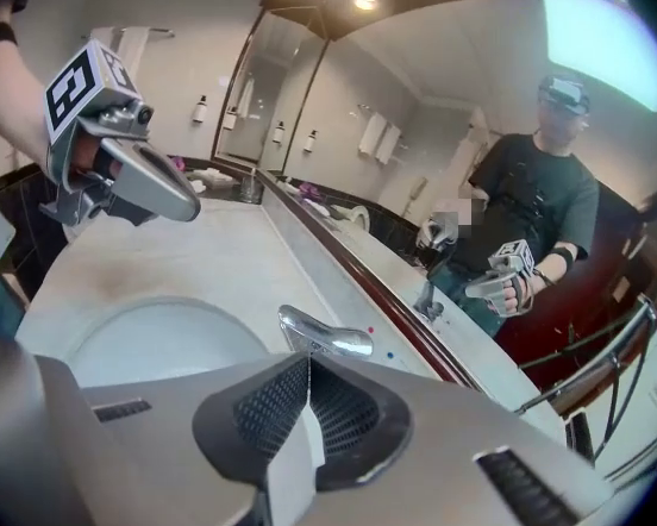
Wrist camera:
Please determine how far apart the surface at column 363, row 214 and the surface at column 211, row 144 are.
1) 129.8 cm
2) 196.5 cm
1) 129.8 cm
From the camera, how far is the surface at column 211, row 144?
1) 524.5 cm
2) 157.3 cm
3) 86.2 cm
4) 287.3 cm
3) 86.2 cm
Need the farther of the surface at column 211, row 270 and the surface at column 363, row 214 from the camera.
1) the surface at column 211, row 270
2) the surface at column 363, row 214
2) the surface at column 363, row 214
